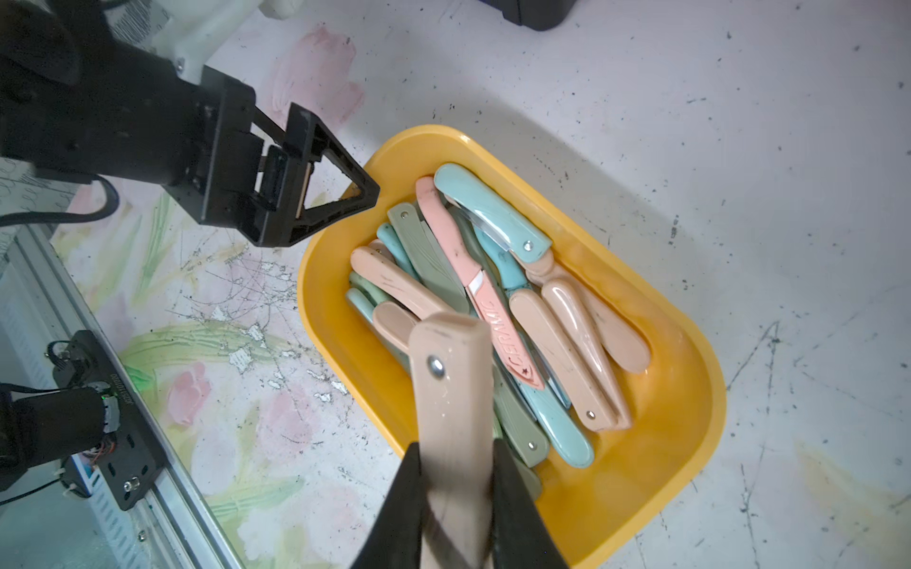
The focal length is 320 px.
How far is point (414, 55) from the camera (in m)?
0.29
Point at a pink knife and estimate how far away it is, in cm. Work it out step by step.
Pixel: (476, 279)
Edges: (423, 184), (532, 387)
Apparent span = √((532 − 423)² + (387 − 184)²) = 230 px
Actual span ≈ 16.1 cm
Depth = focal length × actual span / apparent span = 320 × 16.1 / 230 = 22.4 cm
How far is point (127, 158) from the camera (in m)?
0.14
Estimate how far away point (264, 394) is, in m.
0.31
